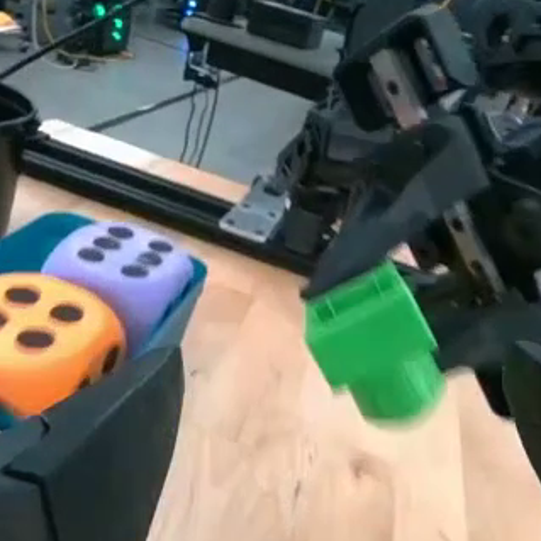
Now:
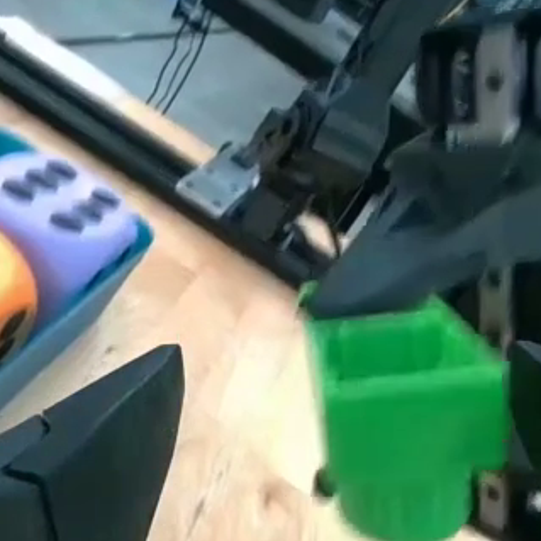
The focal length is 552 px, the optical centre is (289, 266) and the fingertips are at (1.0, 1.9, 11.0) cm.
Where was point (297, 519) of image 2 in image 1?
[388, 485]
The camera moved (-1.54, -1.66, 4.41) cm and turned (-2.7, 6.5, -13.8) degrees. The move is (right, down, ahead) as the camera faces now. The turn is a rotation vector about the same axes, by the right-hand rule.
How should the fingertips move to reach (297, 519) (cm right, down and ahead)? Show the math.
Same point in image 1: (388, 485)
Lens distortion: small
Corrected for the turn = (388, 485) rotated by (2.7, -6.5, 13.8) degrees = (273, 463)
Shift in y = 463 − 519 = -56 px
Pixels from centre = 463 − 266 = 197 px
Depth = (focal length × move down − pixels from centre × move ahead) / shift = (552 × (-1.66) − 197 × 4.41) / (-56) = (-916.32 − 868.77) / (-56) = -1785.09 / (-56) = 31.9 cm
Right of the camera = (x − centre x) × depth / focal length = (297 − 289) × 31.9 / 552 = 0.5 cm
Down from the camera = (y − centre y) × depth / focal length = (519 − 266) × 31.9 / 552 = 14.6 cm
From the fingertips = (right, down, depth) − fingertips = (0.5, 14.6, 31.9) − (1.0, 1.9, 11.0) = (-0.5, 12.7, 20.9) cm
Would closing now pinch that exact spot? no
